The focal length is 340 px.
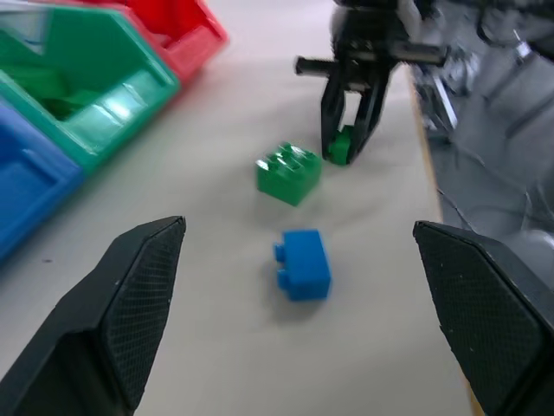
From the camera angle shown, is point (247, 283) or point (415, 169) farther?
point (415, 169)

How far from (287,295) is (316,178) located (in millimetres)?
87

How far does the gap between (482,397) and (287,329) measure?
0.093m

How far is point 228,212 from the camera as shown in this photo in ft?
0.690

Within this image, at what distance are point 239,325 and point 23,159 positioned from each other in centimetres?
13.1

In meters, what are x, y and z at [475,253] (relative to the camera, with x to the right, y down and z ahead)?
(0.044, 0.010, 0.074)

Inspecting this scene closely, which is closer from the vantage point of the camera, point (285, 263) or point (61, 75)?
point (285, 263)

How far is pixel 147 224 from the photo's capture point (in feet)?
0.286

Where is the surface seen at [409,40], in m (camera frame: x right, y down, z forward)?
(0.091, -0.115, 0.230)

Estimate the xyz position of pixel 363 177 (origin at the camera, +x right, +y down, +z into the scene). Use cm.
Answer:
(6.0, -2.2, 23.7)

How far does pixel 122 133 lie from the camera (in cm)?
21.7

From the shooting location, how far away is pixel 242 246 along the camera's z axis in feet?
0.622

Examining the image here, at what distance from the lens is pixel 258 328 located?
0.503ft

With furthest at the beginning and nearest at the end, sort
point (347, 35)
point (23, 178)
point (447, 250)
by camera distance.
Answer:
point (347, 35) > point (23, 178) > point (447, 250)

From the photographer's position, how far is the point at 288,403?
128 mm

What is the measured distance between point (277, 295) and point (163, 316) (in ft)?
0.295

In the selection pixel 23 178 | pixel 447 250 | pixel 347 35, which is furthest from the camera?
pixel 347 35

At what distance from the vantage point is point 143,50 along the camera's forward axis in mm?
249

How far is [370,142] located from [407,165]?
3.6cm

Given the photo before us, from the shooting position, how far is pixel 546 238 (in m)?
0.351

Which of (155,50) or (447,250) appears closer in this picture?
(447,250)

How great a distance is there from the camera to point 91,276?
0.066 metres

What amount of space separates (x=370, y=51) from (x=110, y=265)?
22.5cm
